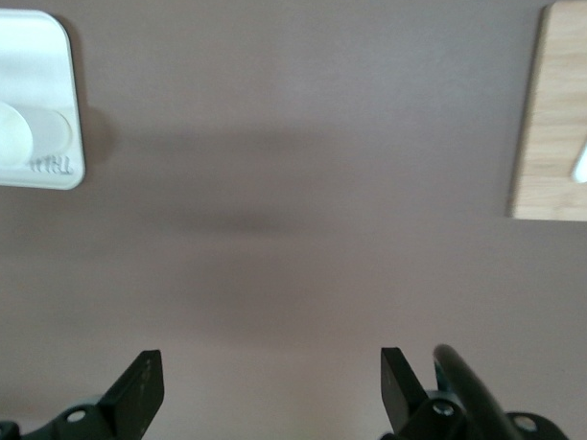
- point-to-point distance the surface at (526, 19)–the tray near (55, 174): 24.4 inches
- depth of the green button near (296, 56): not in this picture
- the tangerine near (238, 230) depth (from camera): tangerine not visible
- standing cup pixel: (6, 131)
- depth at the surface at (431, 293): 20.1 inches
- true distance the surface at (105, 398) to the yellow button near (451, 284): yellow button not visible
